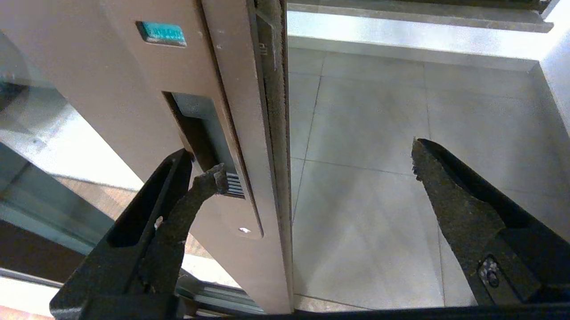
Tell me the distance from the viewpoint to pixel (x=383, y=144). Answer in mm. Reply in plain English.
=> Pixel (x=383, y=144) lies at roughly 1389 mm from the camera.
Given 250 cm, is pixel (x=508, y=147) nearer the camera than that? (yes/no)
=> Yes.
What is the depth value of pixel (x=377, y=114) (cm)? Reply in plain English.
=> Pixel (x=377, y=114) is at a depth of 147.5 cm.
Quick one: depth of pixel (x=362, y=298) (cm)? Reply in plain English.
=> The distance from the camera to pixel (x=362, y=298) is 107.6 cm.
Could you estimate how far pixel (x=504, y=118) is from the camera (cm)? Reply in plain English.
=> In camera coordinates, pixel (x=504, y=118) has a depth of 141.5 cm.
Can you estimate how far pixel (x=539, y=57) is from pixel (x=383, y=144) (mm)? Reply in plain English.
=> In the real scene, pixel (x=383, y=144) and pixel (x=539, y=57) are separated by 1049 mm, point to point.
